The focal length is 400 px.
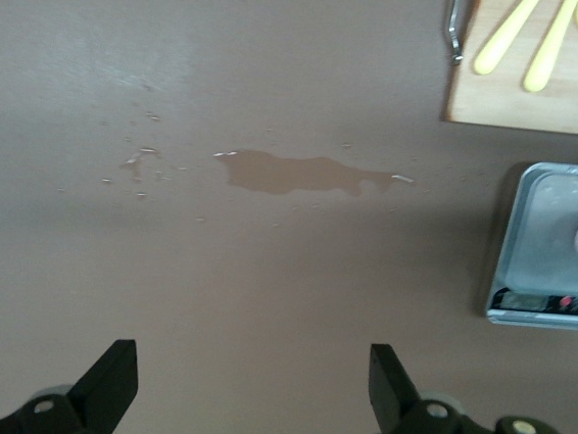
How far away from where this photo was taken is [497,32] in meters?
0.404

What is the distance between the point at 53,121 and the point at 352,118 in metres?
0.338

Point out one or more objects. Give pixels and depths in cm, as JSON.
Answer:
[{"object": "spill", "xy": [296, 174], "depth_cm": 46.2}, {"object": "scale", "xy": [546, 274], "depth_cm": 46.5}]

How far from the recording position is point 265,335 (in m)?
0.525

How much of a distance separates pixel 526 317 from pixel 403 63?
34.5cm

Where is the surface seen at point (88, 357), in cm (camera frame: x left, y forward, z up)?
(27.4, 53.0, -19.3)

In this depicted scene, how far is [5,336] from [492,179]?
655 millimetres

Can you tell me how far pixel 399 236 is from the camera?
0.488 m

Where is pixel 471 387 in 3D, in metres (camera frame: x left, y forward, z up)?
(-0.254, 0.555, -0.238)

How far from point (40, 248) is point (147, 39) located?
0.287 meters

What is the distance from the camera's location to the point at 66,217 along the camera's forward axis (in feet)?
1.547

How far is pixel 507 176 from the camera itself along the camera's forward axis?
0.468 meters

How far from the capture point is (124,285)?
499 mm

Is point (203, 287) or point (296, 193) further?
point (203, 287)

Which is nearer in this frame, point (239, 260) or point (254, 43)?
point (254, 43)

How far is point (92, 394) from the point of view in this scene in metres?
0.114

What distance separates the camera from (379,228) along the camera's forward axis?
484mm
